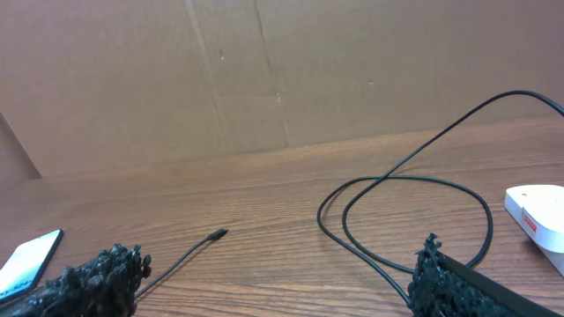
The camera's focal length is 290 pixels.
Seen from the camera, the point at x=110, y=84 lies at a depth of 700 millimeters.
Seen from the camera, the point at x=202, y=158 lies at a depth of 729 millimeters.
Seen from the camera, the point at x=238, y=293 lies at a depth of 320 millimeters.
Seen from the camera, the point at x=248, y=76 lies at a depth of 614 millimeters.
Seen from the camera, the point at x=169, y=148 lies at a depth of 742 millimeters.
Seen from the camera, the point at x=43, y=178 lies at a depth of 896 millimeters.
